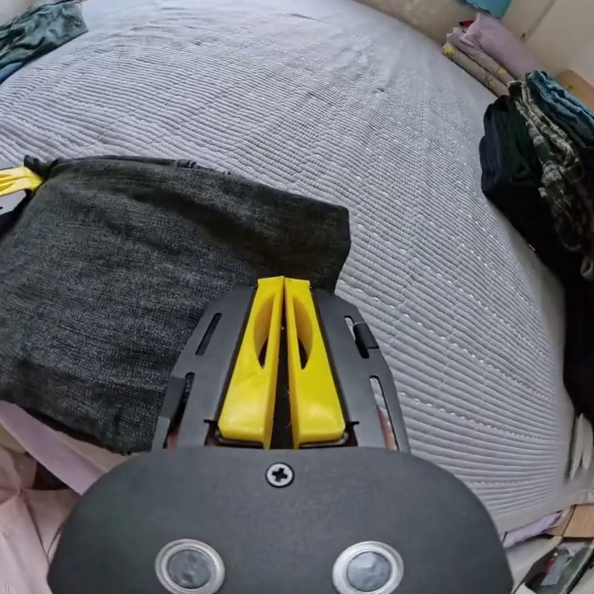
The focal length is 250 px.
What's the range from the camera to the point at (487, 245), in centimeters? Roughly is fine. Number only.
33

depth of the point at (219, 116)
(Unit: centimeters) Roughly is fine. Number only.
26

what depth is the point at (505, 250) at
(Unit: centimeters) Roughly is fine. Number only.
35

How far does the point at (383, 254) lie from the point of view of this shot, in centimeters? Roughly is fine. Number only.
25

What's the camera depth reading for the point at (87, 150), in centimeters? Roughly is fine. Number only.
19

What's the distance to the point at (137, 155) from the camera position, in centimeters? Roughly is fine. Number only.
21

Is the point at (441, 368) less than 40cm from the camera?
Yes

